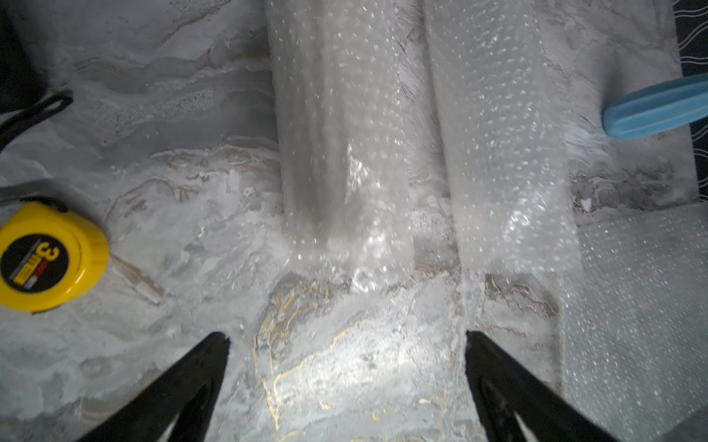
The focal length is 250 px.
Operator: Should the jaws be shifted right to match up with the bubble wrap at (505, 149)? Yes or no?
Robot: Yes.
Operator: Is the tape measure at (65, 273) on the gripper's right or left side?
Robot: Looks like left.
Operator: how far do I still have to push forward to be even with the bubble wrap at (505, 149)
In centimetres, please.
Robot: The bubble wrap at (505, 149): 14.5 cm.
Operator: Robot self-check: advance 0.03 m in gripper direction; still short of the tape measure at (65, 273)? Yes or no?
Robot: Yes.
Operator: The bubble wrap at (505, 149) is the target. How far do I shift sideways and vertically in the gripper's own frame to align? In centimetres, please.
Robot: You'd move 13.0 cm right and 3.9 cm up.
